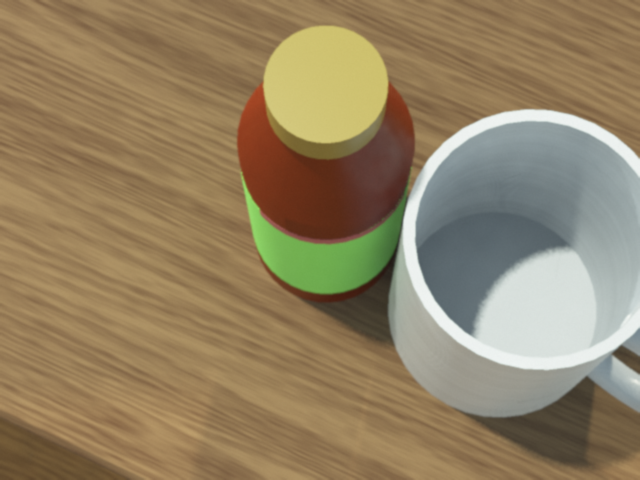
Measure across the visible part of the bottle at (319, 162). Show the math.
Physical size ≈ 4.7 cm
Edges: (237, 148), (409, 179)
Size in pixels = √((409 − 237)² + (179 − 148)²) = 175 px
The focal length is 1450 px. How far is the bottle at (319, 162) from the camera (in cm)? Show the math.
Depth = focal length × physical size / size in pixels = 1450 × 4.7 / 175 = 38.9 cm
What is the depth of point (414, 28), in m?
0.51
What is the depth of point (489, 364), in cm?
38.6
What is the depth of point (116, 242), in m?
0.49
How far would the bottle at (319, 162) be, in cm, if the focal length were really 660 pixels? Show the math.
Depth = focal length × physical size / size in pixels = 660 × 4.7 / 175 = 17.7 cm
